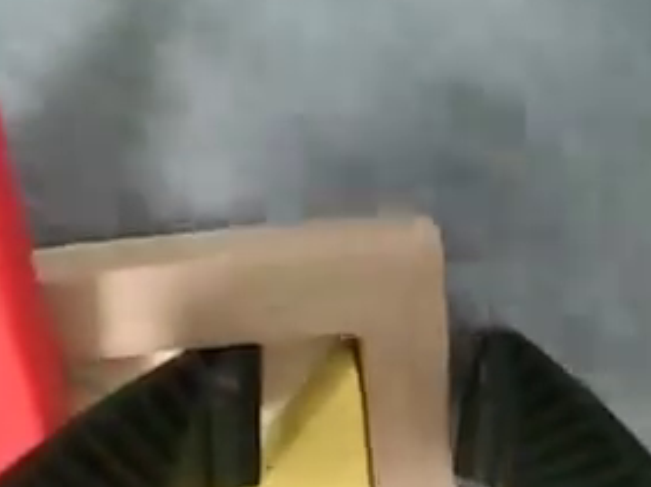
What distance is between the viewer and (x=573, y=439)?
0.106 meters

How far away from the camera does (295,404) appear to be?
13.0 cm

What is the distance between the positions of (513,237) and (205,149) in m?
0.036

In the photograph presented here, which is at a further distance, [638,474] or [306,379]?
[306,379]

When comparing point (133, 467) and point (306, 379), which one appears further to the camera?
point (306, 379)

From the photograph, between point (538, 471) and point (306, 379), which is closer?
point (538, 471)

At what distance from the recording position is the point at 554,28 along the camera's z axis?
110 mm

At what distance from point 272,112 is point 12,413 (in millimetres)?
45

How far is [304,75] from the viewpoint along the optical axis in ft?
0.366

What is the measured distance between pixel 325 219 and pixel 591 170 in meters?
0.030

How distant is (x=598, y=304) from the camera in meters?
0.122

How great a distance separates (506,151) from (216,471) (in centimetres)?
4.8

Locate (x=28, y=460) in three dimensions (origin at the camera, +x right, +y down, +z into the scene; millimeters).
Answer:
(-28, 20, 100)

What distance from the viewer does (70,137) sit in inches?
4.49

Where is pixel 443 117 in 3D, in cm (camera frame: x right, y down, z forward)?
(1.3, -1.4, 11.3)

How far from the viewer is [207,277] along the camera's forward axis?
11.8cm

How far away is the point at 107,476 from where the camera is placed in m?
0.100

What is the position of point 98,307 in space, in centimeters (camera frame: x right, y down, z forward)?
(-2.6, 0.7, 12.0)

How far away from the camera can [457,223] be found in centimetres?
11.8
